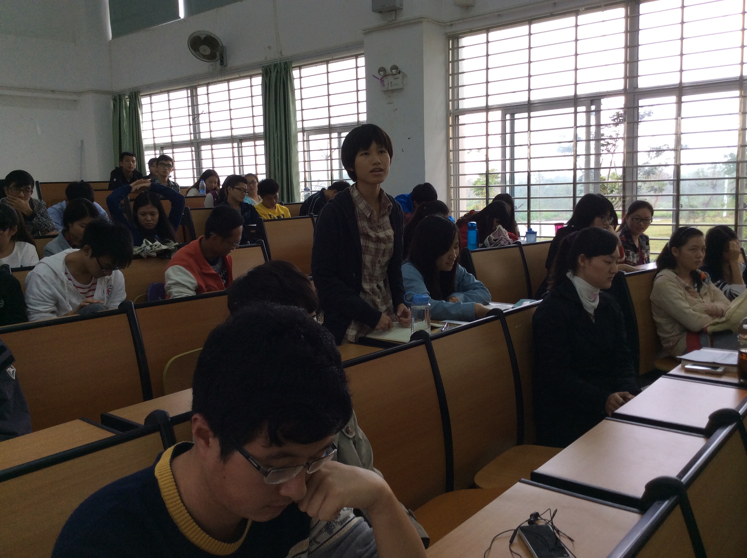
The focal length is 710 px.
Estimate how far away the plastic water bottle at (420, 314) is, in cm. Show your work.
Edge pixels: (420, 294), (420, 330)
Real size ≈ 12.7 cm
Size in the image = 330 - 294 = 36 px
Depth = focal length × real size / size in the image = 710 × 12.7 / 36 = 250.5 cm
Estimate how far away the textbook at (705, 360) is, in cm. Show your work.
Edge pixels: (680, 356), (737, 362)
Real size ≈ 20.2 cm
Size in the image = √((737 - 680)² + (362 - 356)²) = 57 px
Depth = focal length × real size / size in the image = 710 × 20.2 / 57 = 251.6 cm
